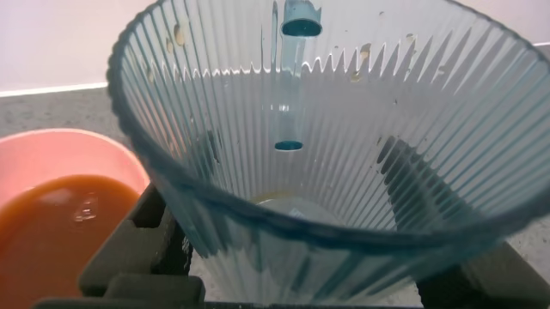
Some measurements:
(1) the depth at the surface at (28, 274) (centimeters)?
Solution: 19 cm
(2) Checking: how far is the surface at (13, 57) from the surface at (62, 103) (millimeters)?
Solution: 54 mm
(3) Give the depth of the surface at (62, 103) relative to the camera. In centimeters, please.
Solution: 29 cm
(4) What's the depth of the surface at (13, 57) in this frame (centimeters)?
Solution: 27 cm
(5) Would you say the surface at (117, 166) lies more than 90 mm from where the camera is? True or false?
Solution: true
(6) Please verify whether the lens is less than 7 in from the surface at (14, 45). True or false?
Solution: false
